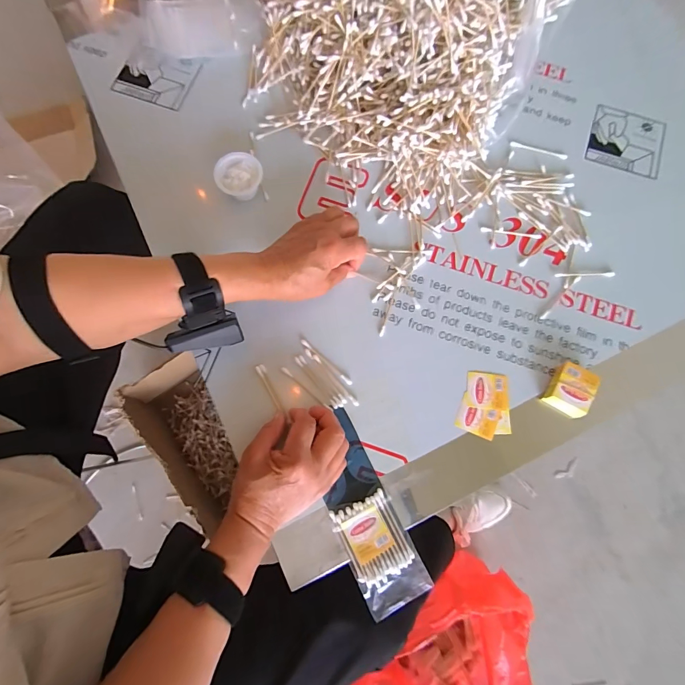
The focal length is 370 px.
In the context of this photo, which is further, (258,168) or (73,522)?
(258,168)

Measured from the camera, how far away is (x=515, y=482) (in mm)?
807

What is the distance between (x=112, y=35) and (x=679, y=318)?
796 mm

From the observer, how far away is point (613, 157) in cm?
47.8

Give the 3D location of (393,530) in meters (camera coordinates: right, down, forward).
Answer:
(0.051, 0.190, 0.376)

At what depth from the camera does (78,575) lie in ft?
0.917

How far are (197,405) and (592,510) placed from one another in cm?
90.3

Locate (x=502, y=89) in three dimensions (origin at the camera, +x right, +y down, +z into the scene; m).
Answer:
(0.194, -0.307, 0.451)

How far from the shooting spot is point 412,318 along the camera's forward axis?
1.410ft

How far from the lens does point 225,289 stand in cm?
34.1

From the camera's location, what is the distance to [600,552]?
0.809 m

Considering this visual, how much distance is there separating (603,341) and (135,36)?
0.705 meters

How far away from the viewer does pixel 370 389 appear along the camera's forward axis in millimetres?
412

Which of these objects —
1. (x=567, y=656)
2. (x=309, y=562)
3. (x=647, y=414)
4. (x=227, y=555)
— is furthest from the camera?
(x=647, y=414)

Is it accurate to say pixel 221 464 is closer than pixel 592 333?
No

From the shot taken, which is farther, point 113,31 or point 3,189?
point 3,189

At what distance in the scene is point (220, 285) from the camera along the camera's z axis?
0.336 meters

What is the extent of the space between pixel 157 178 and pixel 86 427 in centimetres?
34.3

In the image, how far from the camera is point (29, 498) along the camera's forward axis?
0.961 ft

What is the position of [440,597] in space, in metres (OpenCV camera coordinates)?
(0.157, 0.411, 0.597)

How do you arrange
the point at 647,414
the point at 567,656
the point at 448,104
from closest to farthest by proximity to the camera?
the point at 448,104
the point at 567,656
the point at 647,414

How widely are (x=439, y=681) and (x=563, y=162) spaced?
0.853 meters

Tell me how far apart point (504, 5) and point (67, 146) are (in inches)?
42.90
